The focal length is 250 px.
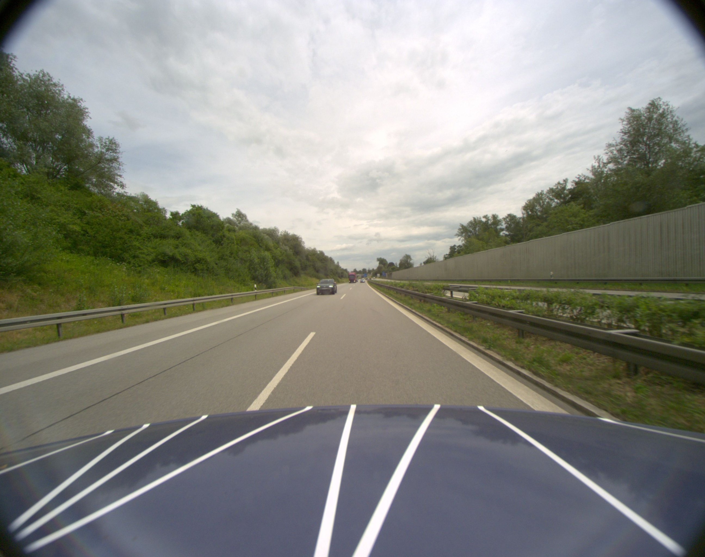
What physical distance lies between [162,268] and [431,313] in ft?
72.9

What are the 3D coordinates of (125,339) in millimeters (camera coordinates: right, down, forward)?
(-7095, 1798, 7689)

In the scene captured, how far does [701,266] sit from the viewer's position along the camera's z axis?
1328 cm

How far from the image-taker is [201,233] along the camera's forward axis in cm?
2977

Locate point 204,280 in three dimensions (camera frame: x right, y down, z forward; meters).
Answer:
(-13.59, -0.05, 22.58)

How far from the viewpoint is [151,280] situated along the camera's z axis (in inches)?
714

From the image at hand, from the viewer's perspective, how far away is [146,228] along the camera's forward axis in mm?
20802

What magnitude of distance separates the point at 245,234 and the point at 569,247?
146 feet

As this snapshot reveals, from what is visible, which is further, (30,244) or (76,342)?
(30,244)

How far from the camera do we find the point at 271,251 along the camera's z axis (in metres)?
42.0

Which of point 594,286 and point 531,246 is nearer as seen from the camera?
point 594,286

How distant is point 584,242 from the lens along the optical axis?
19836 mm

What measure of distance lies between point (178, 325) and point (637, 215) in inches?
1200

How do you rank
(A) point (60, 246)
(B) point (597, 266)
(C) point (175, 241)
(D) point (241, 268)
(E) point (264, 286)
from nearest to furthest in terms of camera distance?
(A) point (60, 246) < (B) point (597, 266) < (C) point (175, 241) < (D) point (241, 268) < (E) point (264, 286)

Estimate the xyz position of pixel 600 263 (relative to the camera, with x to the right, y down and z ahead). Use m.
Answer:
(18.62, -1.30, 18.67)

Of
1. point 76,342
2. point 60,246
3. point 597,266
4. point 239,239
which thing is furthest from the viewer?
point 239,239

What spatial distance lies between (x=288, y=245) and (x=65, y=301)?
59.5 metres

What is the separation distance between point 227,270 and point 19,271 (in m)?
16.3

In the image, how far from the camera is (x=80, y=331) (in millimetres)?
10117

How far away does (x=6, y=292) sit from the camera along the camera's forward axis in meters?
10.3

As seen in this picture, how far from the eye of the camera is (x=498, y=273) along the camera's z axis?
31.9m

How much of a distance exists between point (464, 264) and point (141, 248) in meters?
41.6

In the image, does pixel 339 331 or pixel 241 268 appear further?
pixel 241 268
